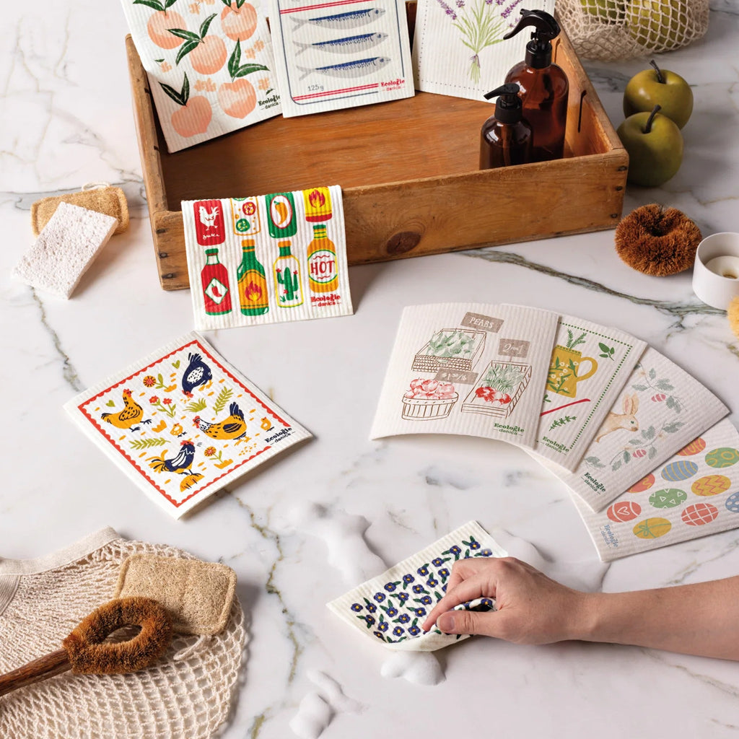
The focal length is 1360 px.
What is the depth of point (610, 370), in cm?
127.7
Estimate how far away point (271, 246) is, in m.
1.355
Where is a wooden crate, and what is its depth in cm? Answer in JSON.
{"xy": [392, 174], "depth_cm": 149.5}
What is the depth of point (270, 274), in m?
1.362
